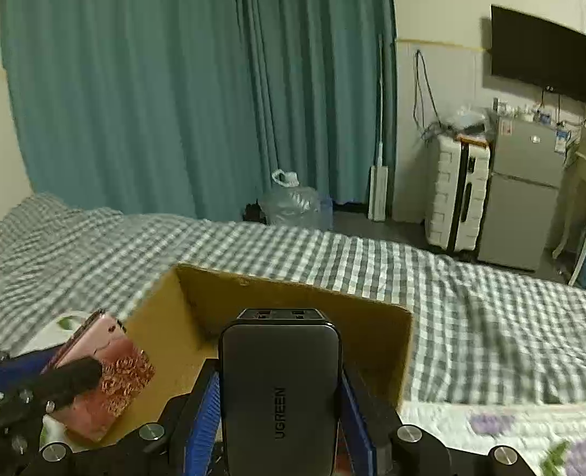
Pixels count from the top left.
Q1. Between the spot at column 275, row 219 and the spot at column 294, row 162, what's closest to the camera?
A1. The spot at column 275, row 219

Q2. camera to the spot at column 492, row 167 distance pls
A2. Roughly 1.43 meters

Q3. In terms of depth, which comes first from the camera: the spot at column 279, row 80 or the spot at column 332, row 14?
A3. The spot at column 332, row 14

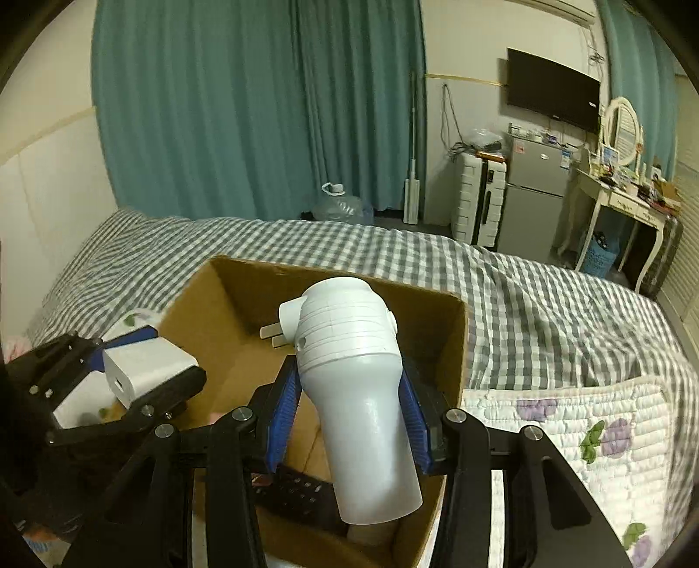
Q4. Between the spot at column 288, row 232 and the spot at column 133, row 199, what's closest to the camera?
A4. The spot at column 288, row 232

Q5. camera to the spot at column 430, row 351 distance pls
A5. Roughly 0.22 meters

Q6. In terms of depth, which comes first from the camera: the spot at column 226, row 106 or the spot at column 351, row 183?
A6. The spot at column 226, row 106

